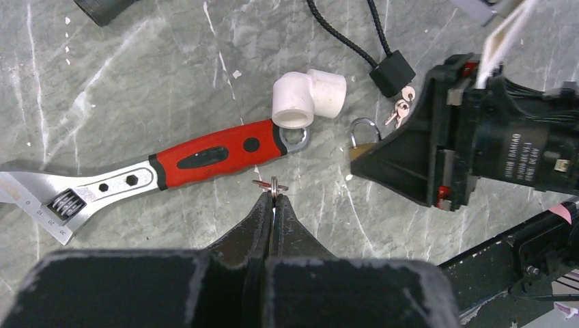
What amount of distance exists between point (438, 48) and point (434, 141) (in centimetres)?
17.0

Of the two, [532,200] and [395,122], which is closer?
[395,122]

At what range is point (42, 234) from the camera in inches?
8.77

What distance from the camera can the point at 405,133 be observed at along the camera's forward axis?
219 millimetres

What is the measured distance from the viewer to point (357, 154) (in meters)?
0.288

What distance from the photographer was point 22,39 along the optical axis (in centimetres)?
21.0

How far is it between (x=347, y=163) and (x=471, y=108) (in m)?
0.136

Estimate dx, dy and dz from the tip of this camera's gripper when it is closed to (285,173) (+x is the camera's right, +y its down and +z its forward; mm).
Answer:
(3, -10, 123)

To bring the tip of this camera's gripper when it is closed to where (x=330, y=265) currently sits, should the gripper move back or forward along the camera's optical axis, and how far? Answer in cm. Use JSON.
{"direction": "back", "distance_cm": 11.6}

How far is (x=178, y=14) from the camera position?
0.776ft

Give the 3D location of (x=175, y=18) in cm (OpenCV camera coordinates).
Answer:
(-9.2, -11.9, 23.6)

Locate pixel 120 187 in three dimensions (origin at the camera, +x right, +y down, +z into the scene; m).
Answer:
(-0.130, 0.017, 0.226)

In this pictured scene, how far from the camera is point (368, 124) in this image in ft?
0.960

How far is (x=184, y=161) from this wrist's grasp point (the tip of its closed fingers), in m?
0.114

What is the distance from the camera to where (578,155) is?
0.154m

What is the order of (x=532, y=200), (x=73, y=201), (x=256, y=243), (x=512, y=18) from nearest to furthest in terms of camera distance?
(x=256, y=243) → (x=512, y=18) → (x=73, y=201) → (x=532, y=200)

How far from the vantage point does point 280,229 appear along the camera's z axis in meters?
0.096

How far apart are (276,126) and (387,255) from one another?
182 mm

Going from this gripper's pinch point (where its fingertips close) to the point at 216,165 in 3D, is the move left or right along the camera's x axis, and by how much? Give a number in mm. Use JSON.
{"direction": "left", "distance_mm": 53}

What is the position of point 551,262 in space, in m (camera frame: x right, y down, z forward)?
(0.327, 0.120, 0.363)

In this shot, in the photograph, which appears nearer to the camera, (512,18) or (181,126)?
(512,18)

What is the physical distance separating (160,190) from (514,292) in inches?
16.82

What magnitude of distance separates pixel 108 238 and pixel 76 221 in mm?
29

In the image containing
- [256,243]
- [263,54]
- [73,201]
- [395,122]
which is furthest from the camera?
[395,122]

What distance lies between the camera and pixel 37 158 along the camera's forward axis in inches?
8.57

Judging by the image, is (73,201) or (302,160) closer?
(73,201)
